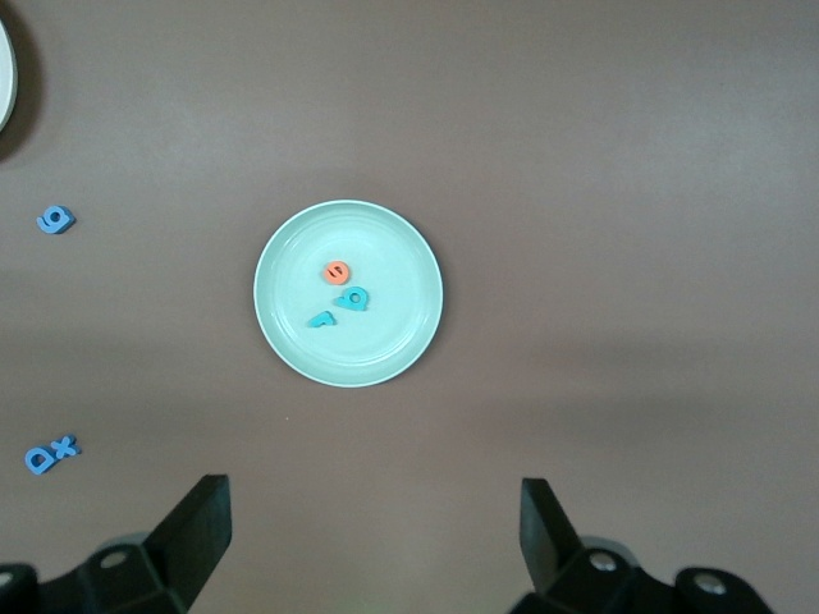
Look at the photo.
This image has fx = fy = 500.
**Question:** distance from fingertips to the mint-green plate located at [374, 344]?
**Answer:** Around 0.386 m to the mint-green plate located at [374, 344].

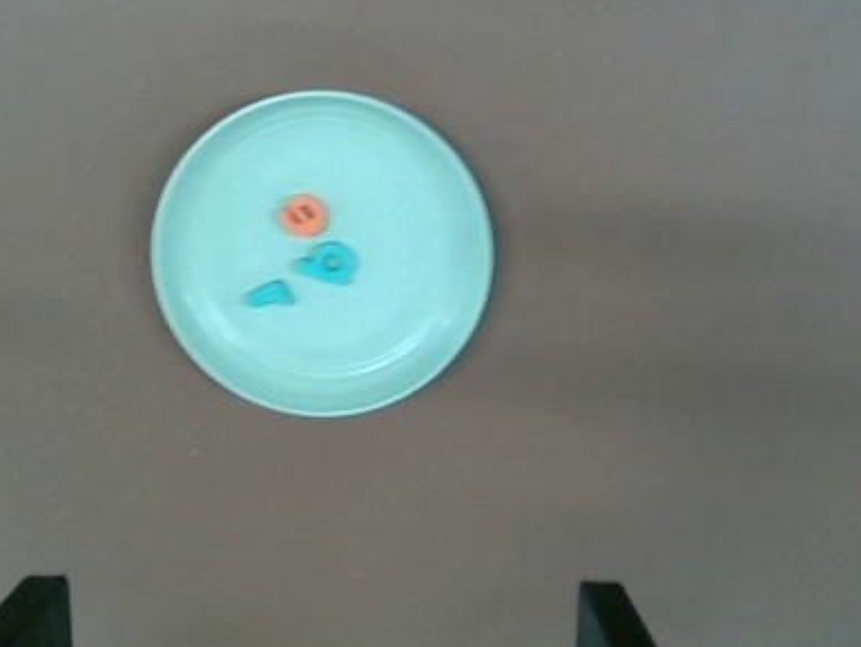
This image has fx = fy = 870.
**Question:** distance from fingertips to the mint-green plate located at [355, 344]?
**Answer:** Around 0.382 m to the mint-green plate located at [355, 344].

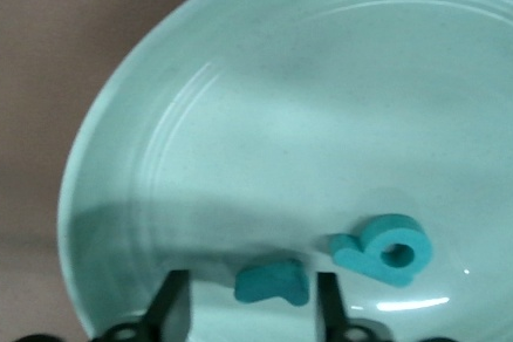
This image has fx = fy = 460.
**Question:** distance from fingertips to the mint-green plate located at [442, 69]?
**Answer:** Around 0.102 m to the mint-green plate located at [442, 69].

